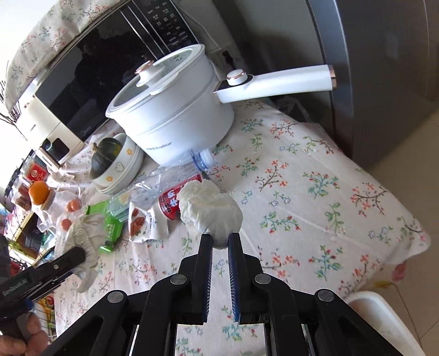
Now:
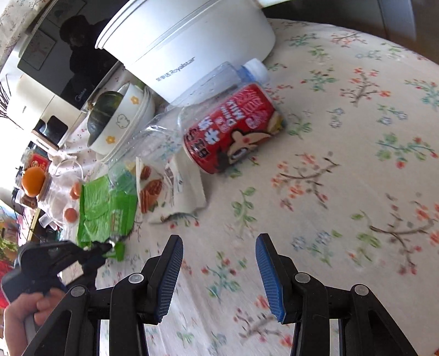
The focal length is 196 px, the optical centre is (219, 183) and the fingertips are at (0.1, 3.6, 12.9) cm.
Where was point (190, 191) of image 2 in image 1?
[160, 228]
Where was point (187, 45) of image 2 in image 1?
[167, 135]
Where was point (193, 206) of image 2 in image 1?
[161, 236]
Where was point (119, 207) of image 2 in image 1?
[112, 223]
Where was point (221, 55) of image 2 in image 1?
[189, 142]
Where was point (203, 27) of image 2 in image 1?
[179, 124]
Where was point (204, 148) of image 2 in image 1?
[169, 208]
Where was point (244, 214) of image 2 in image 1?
[187, 245]
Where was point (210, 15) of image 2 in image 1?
[183, 116]
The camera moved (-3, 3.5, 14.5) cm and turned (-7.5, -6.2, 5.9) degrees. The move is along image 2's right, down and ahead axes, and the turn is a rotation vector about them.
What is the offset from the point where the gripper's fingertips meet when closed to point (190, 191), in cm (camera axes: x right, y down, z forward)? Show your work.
Same point in image 1: (160, 228)
Lens distortion: too large to triangulate
Estimated depth ≈ 18.4 cm
Right of the camera = (x - centre x) * depth / focal length = (190 - 219) * 18.4 / 196 = -2.7 cm
Down from the camera = (y - centre y) * depth / focal length = (191 - 183) * 18.4 / 196 = 0.8 cm
Offset = (right, down, depth) - fingertips = (-2.7, 0.8, 18.4) - (0.1, 3.6, 12.9) = (-2.8, -2.8, 5.5) cm
Between the fingers? no
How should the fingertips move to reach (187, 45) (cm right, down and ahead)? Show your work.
Same point in image 1: (167, 135)
Lens distortion: too large to triangulate
Estimated depth ≈ 20.1 cm
Right of the camera ≈ -4.1 cm
Down from the camera ≈ -17.5 cm
Offset = (right, down, depth) - fingertips = (-4.1, -17.5, 20.1) - (0.1, 3.6, 12.9) = (-4.2, -21.1, 7.2) cm
Between the fingers? no
